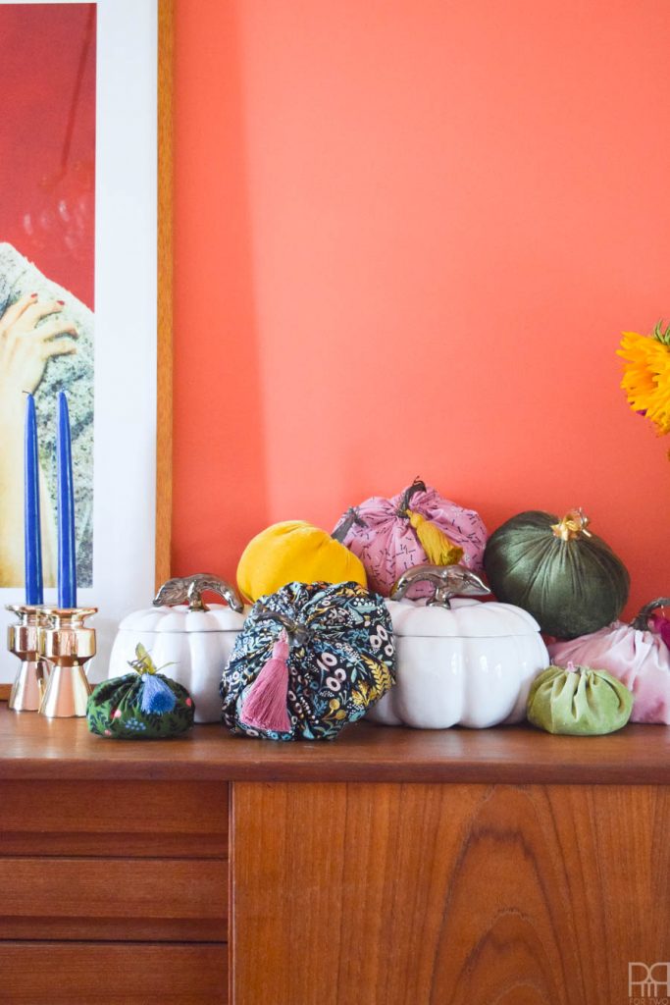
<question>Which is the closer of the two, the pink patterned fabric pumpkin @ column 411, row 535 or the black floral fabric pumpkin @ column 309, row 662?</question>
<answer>black floral fabric pumpkin</answer>
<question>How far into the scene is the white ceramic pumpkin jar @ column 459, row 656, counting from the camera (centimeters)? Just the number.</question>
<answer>156.3</answer>
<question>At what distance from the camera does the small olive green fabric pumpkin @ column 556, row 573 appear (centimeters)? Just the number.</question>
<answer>171.6</answer>
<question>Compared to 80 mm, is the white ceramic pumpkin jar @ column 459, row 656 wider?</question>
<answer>Yes</answer>
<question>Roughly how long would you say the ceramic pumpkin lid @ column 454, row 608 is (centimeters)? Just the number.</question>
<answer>16.9</answer>
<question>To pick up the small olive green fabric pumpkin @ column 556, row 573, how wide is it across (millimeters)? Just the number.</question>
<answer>182</answer>
